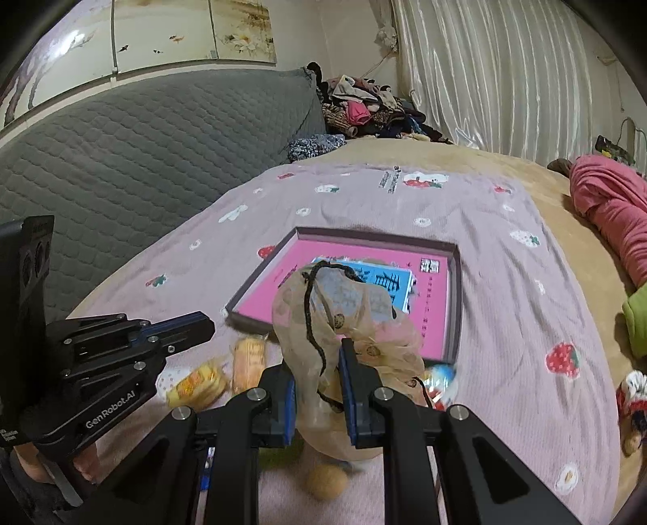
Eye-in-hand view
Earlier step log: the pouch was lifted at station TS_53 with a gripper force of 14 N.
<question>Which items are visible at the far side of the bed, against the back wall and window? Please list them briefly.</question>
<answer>A pile of clothes and a pale curtain.</answer>
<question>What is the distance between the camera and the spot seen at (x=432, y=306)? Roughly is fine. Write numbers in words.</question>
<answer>three hundred eleven millimetres</answer>
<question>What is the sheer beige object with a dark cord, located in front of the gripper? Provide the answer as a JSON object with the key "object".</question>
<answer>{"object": "drawstring pouch"}</answer>
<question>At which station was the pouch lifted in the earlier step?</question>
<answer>The pouch was lifted at station TS_53.</answer>
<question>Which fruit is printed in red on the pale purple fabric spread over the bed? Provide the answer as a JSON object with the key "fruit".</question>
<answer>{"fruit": "strawberry"}</answer>
